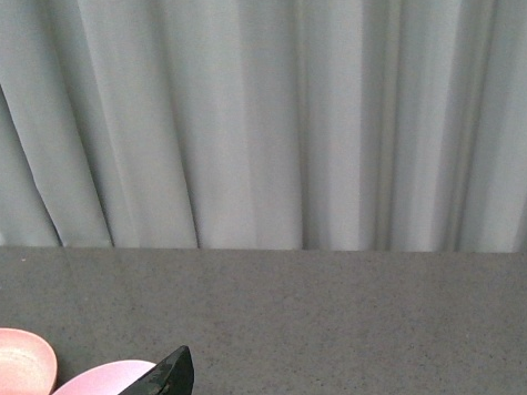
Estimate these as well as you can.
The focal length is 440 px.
1. How far ahead of the fingertips, along the gripper's axis, is the pink plate at x=92, y=388 in meters?
Approximately 0.229 m.
2. do i go right to grab the pink plate at x=92, y=388?
No.
3. wrist camera: gripper needs up or down to point at the pink plate at x=92, y=388?
Down.
